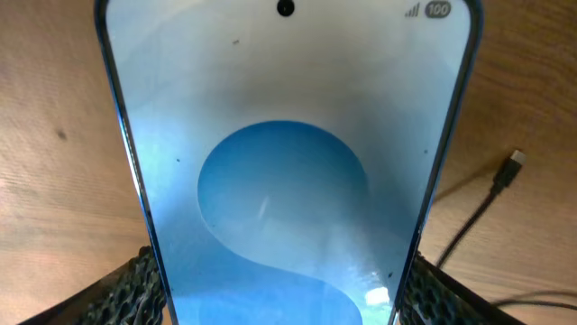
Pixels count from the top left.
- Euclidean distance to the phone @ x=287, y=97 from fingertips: 5.8 cm.
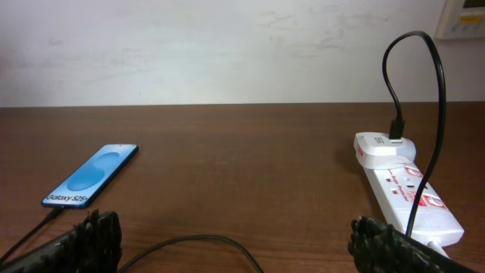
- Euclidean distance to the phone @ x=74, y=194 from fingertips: 36.5 cm.
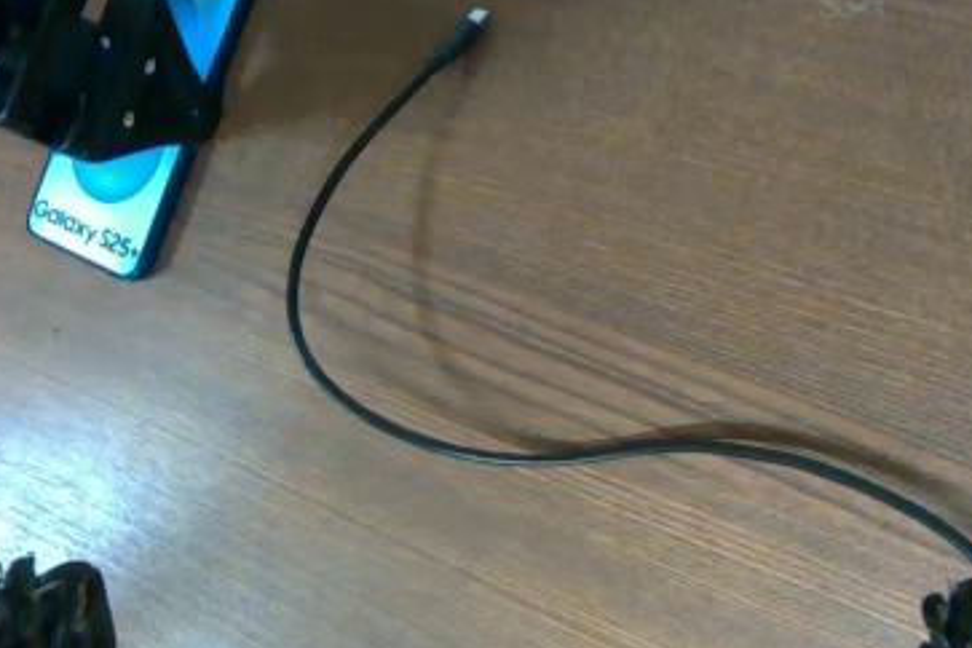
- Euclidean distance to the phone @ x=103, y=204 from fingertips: 35.9 cm.
